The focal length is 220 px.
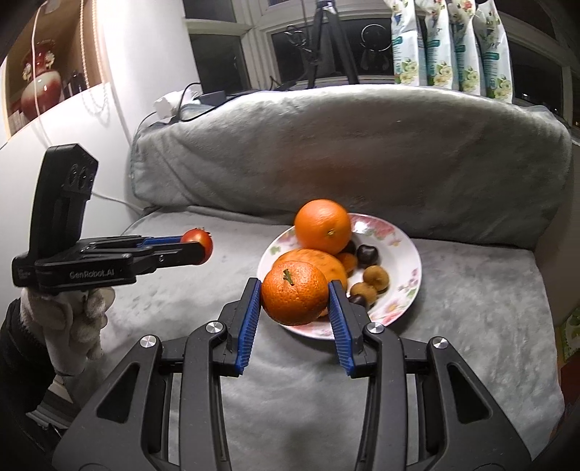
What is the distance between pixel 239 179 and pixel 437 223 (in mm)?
292

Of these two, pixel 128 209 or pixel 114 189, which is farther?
pixel 128 209

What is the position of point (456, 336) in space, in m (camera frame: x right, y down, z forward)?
(0.162, 0.106, 0.156)

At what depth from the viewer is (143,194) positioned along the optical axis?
17.50 inches

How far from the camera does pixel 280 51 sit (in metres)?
0.84

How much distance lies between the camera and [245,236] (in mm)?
354

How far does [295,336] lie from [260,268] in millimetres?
86

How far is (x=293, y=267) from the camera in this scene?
113 millimetres

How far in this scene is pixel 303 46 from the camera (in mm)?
259

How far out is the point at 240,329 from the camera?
0.258 feet

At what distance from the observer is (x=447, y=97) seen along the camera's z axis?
165 millimetres

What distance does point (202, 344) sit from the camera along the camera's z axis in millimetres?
67

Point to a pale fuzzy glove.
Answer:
(69, 326)

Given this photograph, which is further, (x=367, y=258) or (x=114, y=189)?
(x=114, y=189)

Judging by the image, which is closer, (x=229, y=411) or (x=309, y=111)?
(x=229, y=411)

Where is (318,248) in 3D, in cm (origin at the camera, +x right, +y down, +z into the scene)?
(2.8, 2.0, 22.8)

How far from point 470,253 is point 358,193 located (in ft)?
0.58

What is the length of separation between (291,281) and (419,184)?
21.4 cm
